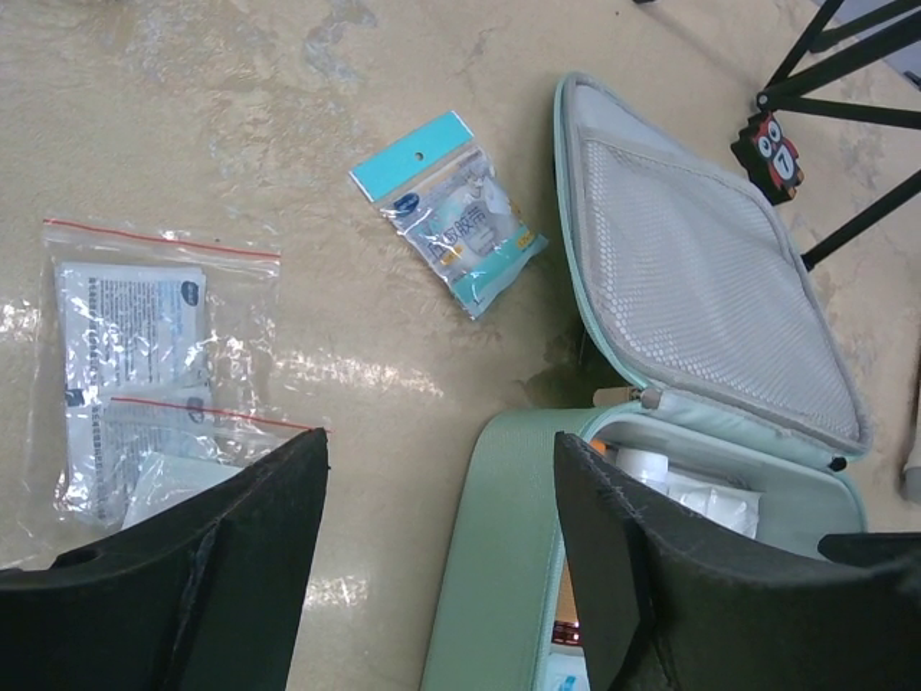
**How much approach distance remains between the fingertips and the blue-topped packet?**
17.3cm from the fingertips.

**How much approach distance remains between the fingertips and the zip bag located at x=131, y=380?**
5.5cm from the fingertips.

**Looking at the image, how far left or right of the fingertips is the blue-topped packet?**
0.1cm right to line up with the blue-topped packet.

